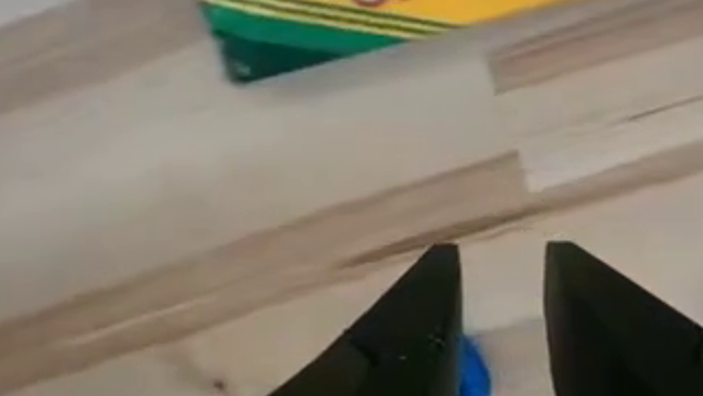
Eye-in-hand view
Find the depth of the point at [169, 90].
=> ~0.181 m
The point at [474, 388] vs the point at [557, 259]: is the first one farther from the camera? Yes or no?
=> Yes
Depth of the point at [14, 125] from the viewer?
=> ~0.189 m
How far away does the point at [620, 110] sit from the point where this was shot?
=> ~0.179 m
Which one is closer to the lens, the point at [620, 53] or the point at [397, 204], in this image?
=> The point at [620, 53]
